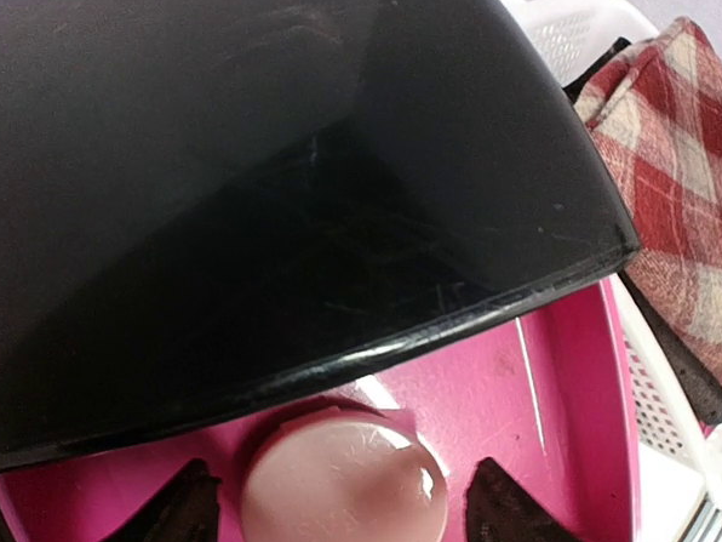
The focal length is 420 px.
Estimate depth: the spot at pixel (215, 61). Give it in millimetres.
73 millimetres, roughly.

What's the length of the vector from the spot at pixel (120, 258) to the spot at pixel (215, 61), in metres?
The distance is about 0.044 metres.

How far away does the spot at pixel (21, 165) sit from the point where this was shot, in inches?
Around 2.4 inches.

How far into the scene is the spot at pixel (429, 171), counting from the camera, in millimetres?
Estimated at 75 millimetres.

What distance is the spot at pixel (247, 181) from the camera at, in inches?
I'd estimate 2.7 inches.

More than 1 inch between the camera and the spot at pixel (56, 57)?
yes

